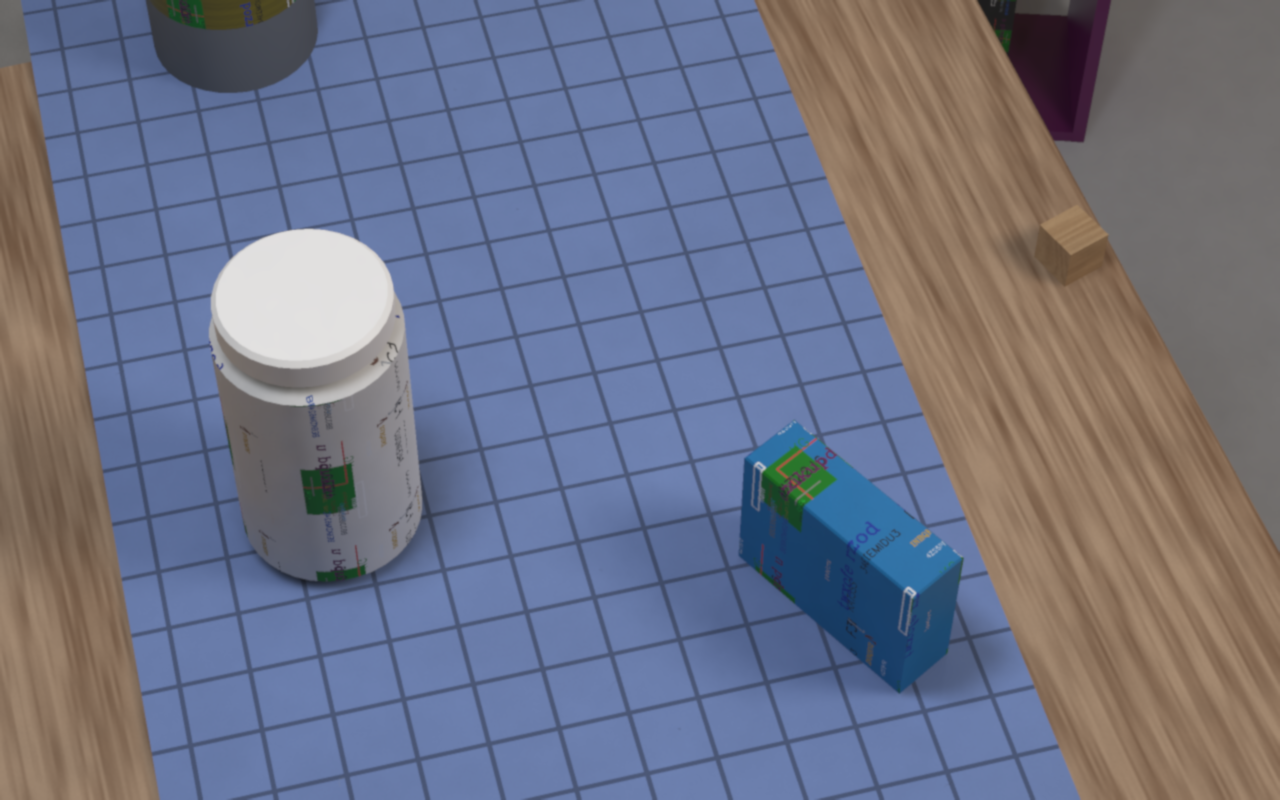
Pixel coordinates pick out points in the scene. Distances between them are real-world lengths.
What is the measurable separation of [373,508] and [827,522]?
175 millimetres

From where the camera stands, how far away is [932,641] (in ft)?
3.427

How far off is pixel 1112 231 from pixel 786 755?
1.481 m

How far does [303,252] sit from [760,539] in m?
0.212

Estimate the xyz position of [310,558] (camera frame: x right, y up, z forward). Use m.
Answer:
(-0.128, -0.062, 1.066)

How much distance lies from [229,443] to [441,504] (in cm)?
10.3

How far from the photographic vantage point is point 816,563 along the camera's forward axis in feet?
3.429

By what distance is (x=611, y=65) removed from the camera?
126.2cm

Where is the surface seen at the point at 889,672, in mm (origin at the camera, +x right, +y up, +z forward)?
(96, -104, 1050)

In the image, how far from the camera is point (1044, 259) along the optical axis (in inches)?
46.81

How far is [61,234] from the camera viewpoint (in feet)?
3.939

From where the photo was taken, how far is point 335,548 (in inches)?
41.78

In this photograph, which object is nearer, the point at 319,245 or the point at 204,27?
the point at 319,245

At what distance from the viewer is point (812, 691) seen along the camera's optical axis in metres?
1.055

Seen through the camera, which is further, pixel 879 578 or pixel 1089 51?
pixel 1089 51

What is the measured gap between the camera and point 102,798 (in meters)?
1.028

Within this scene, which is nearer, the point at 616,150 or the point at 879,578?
the point at 879,578

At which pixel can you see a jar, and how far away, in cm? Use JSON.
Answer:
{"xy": [317, 403], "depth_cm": 99.0}
